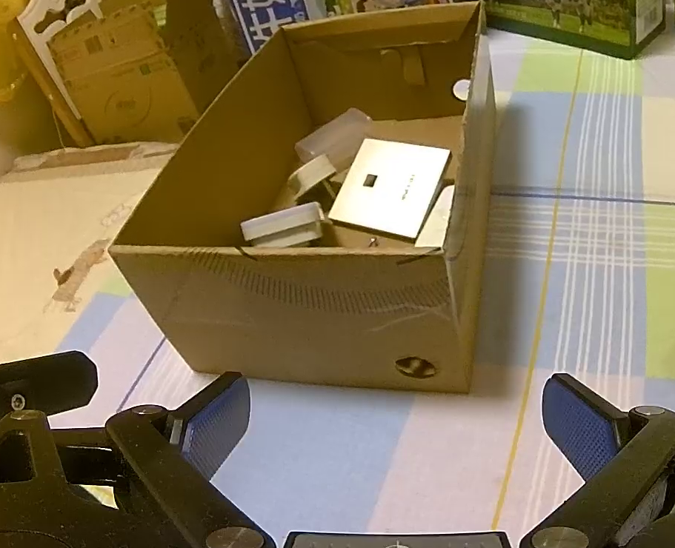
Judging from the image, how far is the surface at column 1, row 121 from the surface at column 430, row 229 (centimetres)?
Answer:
165.5
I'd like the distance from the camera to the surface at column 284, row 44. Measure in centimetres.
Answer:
54.3
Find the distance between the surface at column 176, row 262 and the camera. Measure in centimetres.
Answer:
31.3
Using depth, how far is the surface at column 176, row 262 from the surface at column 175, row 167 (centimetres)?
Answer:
11.3
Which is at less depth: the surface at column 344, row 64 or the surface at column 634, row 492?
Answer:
surface at column 634, row 492
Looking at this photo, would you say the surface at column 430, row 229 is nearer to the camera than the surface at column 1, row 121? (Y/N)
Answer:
Y.
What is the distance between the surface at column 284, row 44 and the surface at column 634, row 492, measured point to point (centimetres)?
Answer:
55.8
